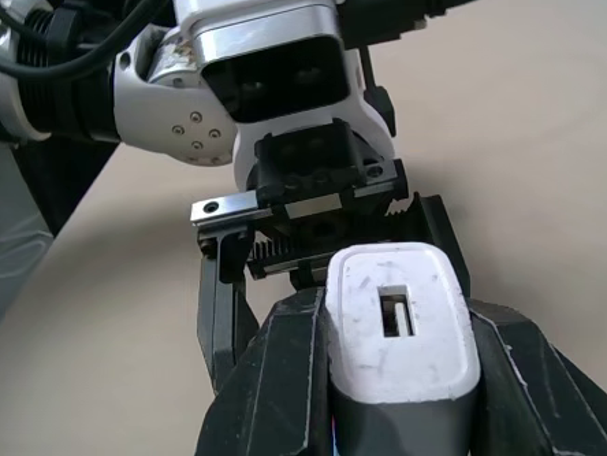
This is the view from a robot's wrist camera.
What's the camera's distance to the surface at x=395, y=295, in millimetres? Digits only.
89
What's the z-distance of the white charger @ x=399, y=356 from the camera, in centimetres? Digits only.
7.7
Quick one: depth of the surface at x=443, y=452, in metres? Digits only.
0.076
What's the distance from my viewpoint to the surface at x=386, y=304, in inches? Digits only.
3.5
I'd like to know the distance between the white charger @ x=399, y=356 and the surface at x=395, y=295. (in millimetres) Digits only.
14
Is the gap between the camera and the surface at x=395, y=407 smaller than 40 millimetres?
no
